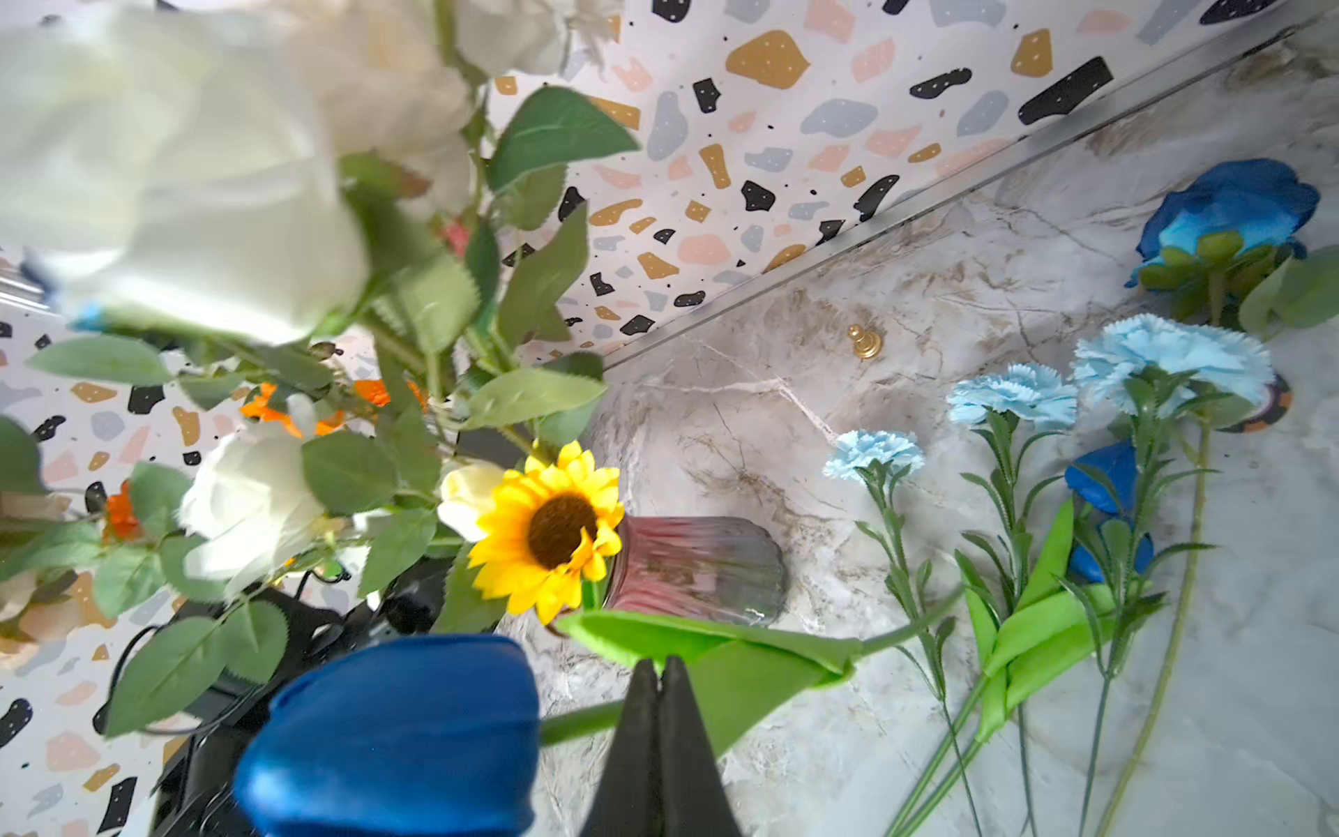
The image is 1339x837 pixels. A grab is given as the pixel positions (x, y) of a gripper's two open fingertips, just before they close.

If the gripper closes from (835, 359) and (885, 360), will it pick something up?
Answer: No

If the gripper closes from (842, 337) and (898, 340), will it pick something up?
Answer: Yes

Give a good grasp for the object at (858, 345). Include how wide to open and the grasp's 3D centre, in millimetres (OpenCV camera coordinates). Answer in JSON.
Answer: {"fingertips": [[842, 343], [893, 345]], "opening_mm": 48, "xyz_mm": [193, -62, 436]}

